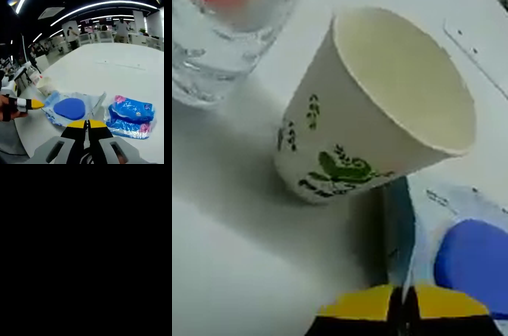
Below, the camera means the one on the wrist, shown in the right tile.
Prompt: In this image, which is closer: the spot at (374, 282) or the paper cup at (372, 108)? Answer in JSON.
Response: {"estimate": "paper cup at (372, 108)"}

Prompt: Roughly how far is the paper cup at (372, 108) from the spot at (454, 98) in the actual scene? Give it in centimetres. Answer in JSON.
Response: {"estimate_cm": 5.6}

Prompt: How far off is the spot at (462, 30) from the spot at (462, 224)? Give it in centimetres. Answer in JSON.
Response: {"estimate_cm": 35.6}

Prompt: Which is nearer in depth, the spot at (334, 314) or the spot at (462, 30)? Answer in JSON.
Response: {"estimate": "spot at (334, 314)"}

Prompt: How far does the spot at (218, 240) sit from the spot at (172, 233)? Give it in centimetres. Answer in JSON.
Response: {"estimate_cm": 2.1}

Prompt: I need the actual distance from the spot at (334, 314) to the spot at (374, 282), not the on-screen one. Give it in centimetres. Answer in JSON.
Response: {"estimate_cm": 7.2}

